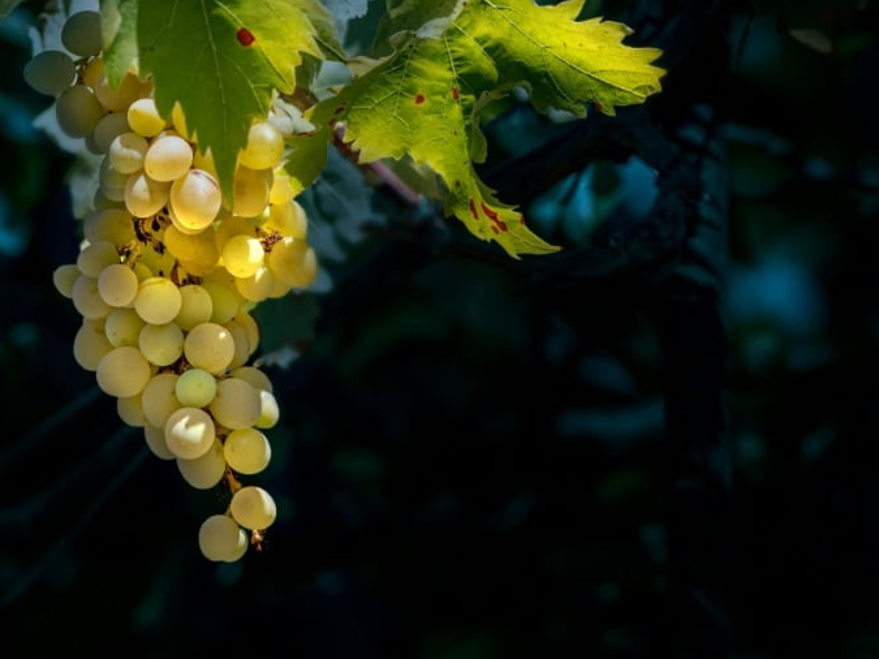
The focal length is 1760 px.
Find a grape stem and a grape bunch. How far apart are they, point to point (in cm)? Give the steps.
Grape stem: pixel (376, 168), depth ≈ 63.7 cm
Grape bunch: pixel (180, 278), depth ≈ 58.0 cm
Offset across the image ≈ 7.9 cm
Depth offset = 63.7 − 58.0 = 5.7 cm
Distance = √(offset across the image² + depth offset²) = √(7.9² + 5.7²) = 9.7 cm
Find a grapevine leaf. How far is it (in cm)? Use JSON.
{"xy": [430, 133], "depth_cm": 56.7}
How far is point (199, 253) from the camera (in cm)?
57.7
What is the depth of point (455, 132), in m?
0.566
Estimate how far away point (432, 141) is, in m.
0.567
